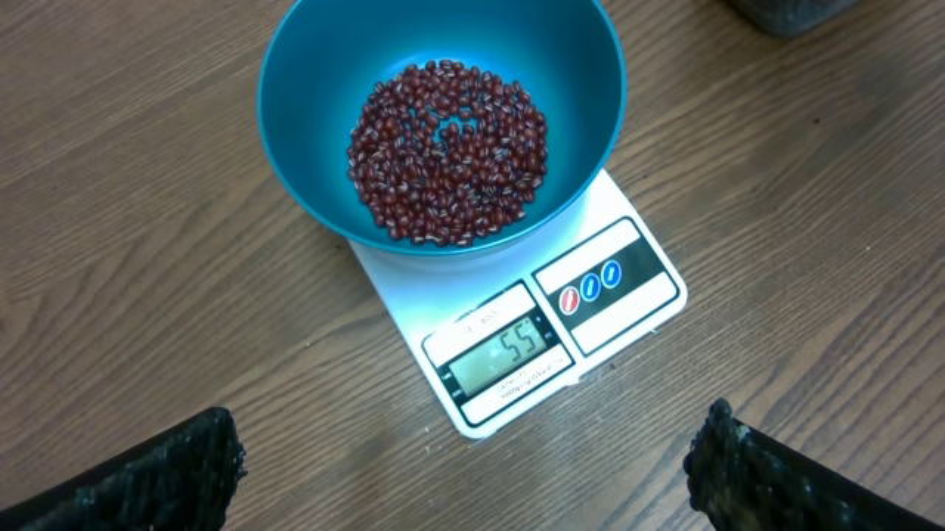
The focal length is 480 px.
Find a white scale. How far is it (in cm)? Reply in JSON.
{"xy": [513, 316], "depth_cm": 26.8}
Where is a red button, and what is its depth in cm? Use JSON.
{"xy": [569, 300], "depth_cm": 27.0}
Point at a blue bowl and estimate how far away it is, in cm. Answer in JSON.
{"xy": [346, 43], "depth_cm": 25.9}
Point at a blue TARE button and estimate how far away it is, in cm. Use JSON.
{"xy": [612, 273], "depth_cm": 27.3}
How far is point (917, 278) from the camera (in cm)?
28.5
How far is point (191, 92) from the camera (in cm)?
34.2
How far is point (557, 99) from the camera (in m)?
0.266
